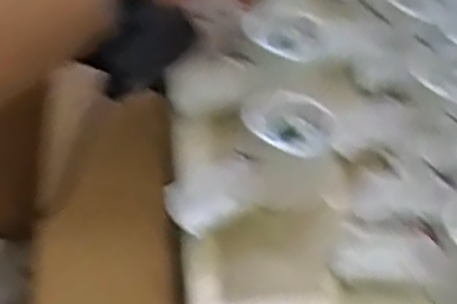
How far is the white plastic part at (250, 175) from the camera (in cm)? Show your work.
Opposite edges: (197, 238), (327, 108)
Actual size ≈ 11.8 cm
Size in the image = sqrt((327 - 197)^2 + (238 - 108)^2) = 184 px
Focal length ≈ 730 px
Depth = focal length * actual size / size in the image = 730 * 11.8 / 184 = 46.8 cm
